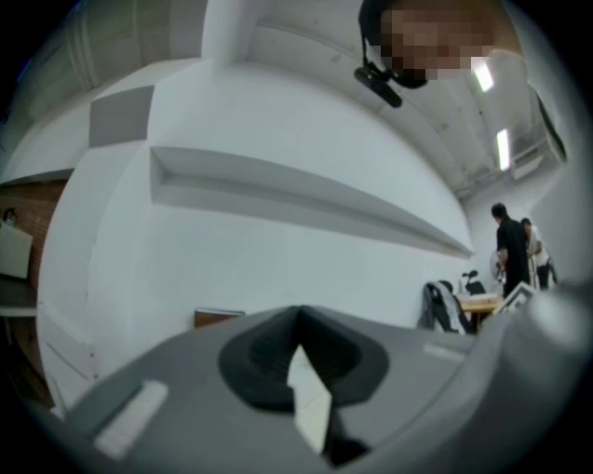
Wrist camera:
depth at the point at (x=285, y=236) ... 55 centimetres.
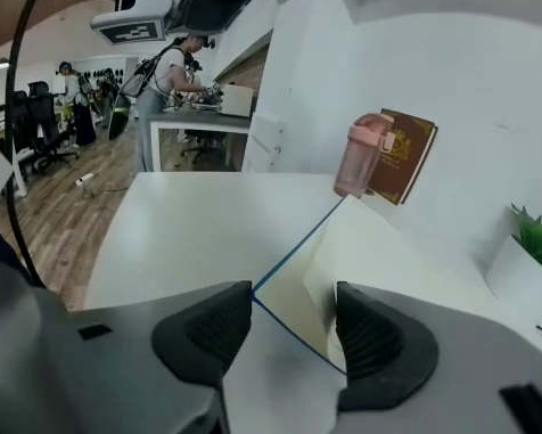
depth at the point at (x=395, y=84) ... 33 centimetres.
